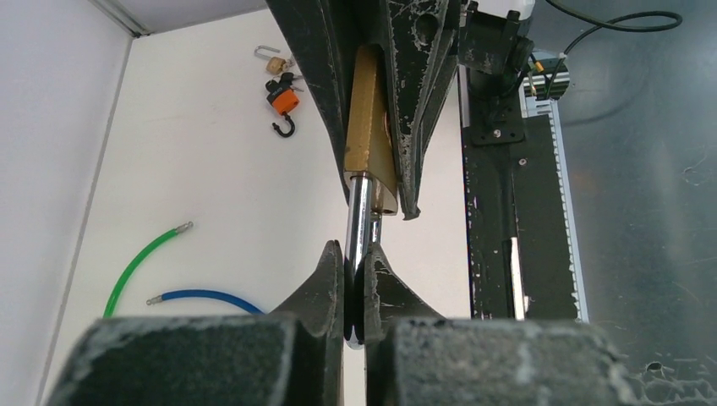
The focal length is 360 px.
What's the distance from my viewpoint to point (220, 293)?
a. 56.8 centimeters
b. 91.6 centimeters
c. 147.8 centimeters
a
I want to know how far point (655, 385) is from the camera.
a. 75.6 centimeters
b. 19.9 centimeters
c. 38.8 centimeters
d. 147.3 centimeters
c
Depth reading at point (304, 90)?
a. 38.3 centimeters
b. 63.7 centimeters
c. 106.1 centimeters
d. 176.5 centimeters
b
Give me the range from the camera to point (509, 184).
a. 27.4 centimeters
b. 49.1 centimeters
b
100 centimeters — is point (325, 188) closer than that to the camera?
a. Yes
b. No
a
